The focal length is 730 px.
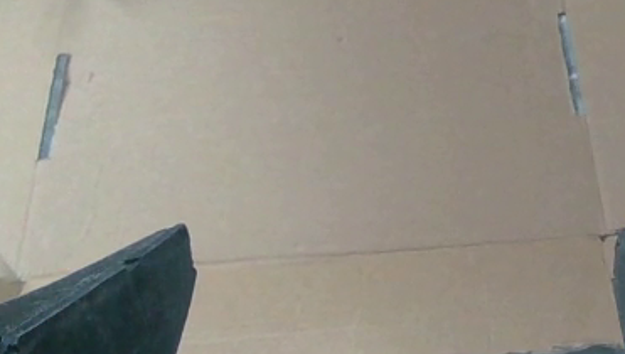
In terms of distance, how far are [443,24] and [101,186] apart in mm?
187

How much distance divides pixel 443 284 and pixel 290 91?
124 mm

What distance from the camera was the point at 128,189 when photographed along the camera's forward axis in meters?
0.36

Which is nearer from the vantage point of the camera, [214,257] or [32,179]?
[214,257]

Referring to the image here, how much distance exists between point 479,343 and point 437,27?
0.17 m

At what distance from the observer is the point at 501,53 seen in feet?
1.17

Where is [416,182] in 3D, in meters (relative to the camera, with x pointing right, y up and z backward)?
(0.051, -0.003, -0.348)

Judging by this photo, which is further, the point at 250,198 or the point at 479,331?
the point at 250,198

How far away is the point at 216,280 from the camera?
1.119 ft

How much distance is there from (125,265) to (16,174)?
0.27m

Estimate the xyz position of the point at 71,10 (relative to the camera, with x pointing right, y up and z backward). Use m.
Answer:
(-0.125, 0.088, -0.410)

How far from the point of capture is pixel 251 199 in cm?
35.4

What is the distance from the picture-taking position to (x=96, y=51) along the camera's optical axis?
0.40 metres

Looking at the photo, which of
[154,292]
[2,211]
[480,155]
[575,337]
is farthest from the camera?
[2,211]

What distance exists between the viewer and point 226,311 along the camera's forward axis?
332 millimetres

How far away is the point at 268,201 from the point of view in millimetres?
352

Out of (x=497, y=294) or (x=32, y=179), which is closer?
(x=497, y=294)

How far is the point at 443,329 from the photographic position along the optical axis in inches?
12.09

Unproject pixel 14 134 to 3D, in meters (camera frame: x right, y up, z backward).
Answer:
(-0.144, 0.022, -0.387)

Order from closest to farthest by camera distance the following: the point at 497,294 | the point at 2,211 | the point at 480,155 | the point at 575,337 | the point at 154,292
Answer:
the point at 154,292 → the point at 575,337 → the point at 497,294 → the point at 480,155 → the point at 2,211

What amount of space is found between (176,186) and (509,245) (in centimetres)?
15.9

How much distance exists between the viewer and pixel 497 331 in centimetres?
30.0
